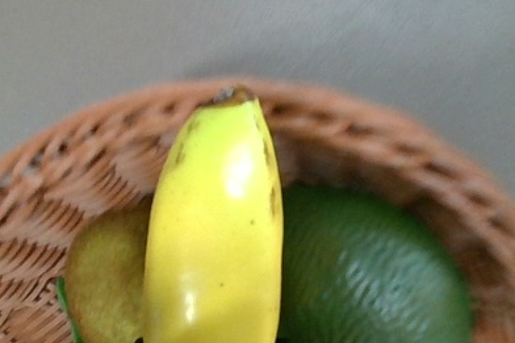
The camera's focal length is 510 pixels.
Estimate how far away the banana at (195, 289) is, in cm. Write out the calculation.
Physical size ~ 3.6 cm
Edge pixels: (145, 288), (279, 293)
Apparent size = sqrt((279 - 145)**2 + (293 - 288)**2) = 134 px
Distance = focal length * physical size / apparent size = 510 * 3.6 / 134 = 13.7 cm
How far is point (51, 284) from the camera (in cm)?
21.8
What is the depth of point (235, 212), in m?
0.129
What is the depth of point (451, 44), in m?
0.219
